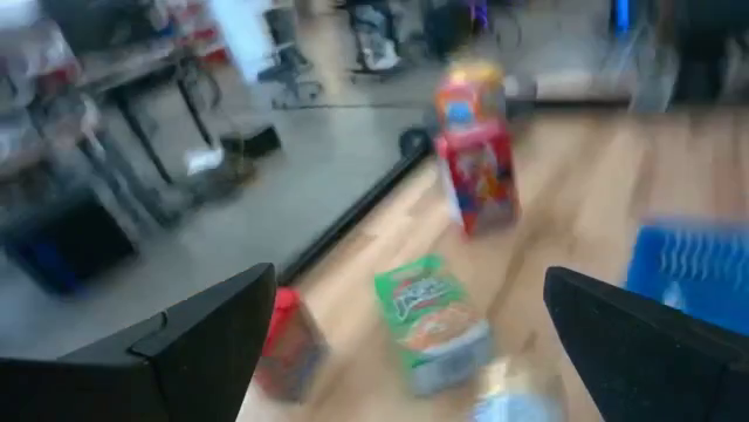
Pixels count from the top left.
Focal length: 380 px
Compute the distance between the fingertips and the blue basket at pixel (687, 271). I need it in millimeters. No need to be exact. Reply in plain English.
Measured at the fingertips, my distance to the blue basket at pixel (687, 271) is 361 mm.
